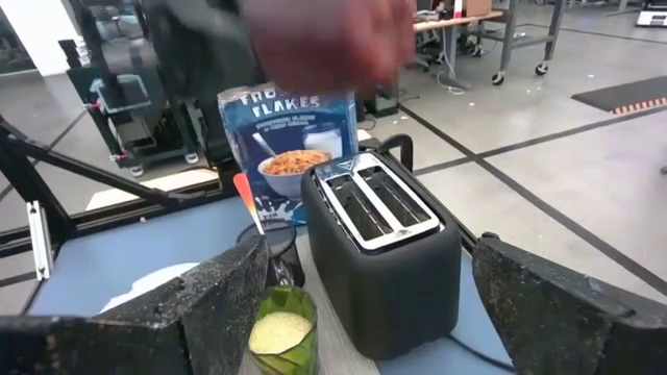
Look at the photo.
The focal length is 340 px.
> With pixel rows counted downward from the top edge, which has the larger row number, the green cup @ 286,298 or the black-and-silver toaster @ 383,229?
A. the black-and-silver toaster B. the green cup
B
> Gripper yanks the green cup @ 286,298 sideways, camera view: which way does it go, left or right?
A. left B. right
B
> If this photo were rotated 180 degrees, which would then sit nearer the top edge, the black-and-silver toaster @ 383,229 or the green cup @ 286,298?
A. the black-and-silver toaster B. the green cup
B
